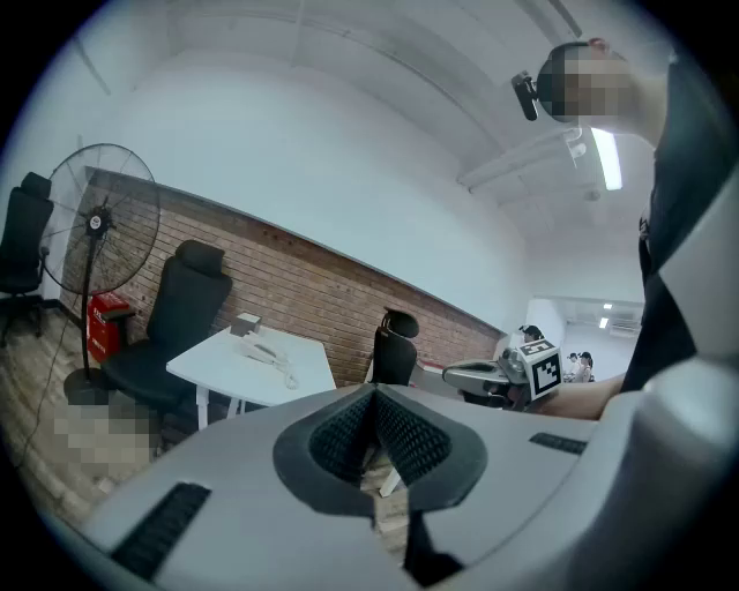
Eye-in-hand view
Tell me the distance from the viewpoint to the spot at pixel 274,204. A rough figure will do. About 98 cm
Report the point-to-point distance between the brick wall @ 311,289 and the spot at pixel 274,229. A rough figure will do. About 52 cm
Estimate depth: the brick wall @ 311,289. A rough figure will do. About 125 cm
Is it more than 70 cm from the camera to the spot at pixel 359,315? Yep
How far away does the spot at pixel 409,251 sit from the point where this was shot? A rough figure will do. About 142 cm
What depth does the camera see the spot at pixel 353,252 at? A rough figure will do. About 123 cm
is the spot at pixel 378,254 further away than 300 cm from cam Nope
